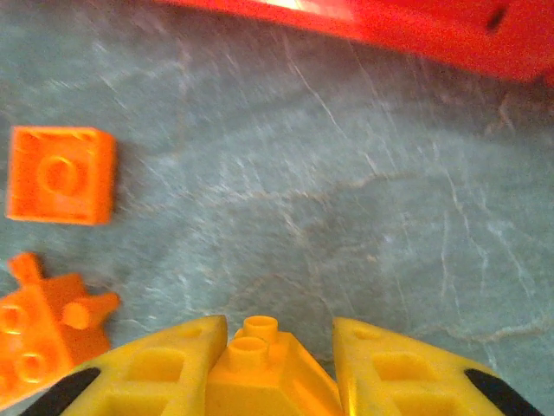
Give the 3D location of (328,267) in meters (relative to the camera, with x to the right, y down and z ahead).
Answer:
(0.016, 0.021, 0.112)

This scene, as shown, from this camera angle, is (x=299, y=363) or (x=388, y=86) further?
(x=388, y=86)

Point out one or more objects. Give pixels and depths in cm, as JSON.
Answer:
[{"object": "small yellow brick", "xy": [260, 368], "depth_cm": 7.1}]

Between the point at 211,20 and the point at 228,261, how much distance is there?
0.09 m

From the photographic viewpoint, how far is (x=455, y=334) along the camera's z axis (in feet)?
0.35

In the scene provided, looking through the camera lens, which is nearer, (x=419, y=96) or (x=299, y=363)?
(x=299, y=363)

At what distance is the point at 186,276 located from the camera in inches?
4.70

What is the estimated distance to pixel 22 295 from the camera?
0.353 ft

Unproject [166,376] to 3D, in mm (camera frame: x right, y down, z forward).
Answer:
(-24, 36, 72)

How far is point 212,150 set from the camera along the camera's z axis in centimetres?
11.9

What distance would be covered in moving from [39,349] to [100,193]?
51 mm

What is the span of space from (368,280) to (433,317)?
0.91 inches

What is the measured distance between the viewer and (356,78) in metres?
0.11

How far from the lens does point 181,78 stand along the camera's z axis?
0.12 meters

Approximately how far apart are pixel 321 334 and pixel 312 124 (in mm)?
70

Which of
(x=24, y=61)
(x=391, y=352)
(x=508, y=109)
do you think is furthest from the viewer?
(x=24, y=61)

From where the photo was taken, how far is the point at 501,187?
0.10 meters

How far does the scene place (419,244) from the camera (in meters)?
0.11
